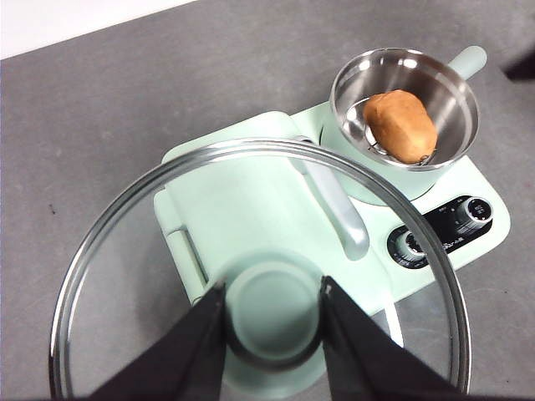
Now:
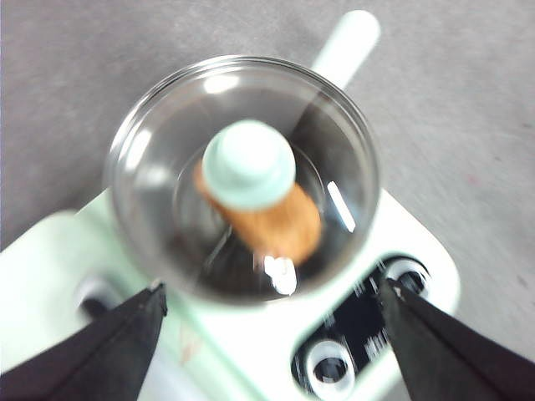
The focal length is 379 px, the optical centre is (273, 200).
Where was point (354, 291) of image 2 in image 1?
[438, 207]
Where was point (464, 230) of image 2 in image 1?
[516, 214]
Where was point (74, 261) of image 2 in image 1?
[282, 134]
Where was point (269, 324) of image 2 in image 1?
[380, 209]
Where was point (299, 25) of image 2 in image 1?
hidden
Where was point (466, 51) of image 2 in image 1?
out of view
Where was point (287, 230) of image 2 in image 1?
[420, 133]
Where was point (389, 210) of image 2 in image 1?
[470, 169]
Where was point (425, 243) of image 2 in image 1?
[491, 195]
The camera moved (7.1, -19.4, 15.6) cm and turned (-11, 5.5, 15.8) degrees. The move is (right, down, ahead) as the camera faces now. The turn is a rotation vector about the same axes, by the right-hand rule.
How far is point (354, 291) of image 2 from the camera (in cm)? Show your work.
Match in image 1: (438, 207)
Lens distortion: small
Without the rotation = (438, 207) rotated by (11, -5.5, -15.8) degrees = (386, 95)
Parallax in y = 95 - 291 = -196 px
Pixels from centre = 95 - 200 = -105 px
Depth = (focal length · move down - pixels from centre · move ahead) / parallax = (379 · (-19.4) - (-105) · 15.6) / (-196) = (-7352.6 - (-1638)) / (-196) = -5714.6 / (-196) = 29.2 cm
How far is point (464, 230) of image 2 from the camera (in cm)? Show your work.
Match in image 1: (516, 214)
Lens distortion: small
Without the rotation = (516, 214) rotated by (11, -5.5, -15.8) degrees = (459, 82)
Parallax in y = 82 - 230 = -148 px
Pixels from centre = 82 - 200 = -118 px
Depth = (focal length · move down - pixels from centre · move ahead) / parallax = (379 · (-19.4) - (-118) · 15.6) / (-148) = (-7352.6 - (-1840.8)) / (-148) = -5511.8 / (-148) = 37.2 cm
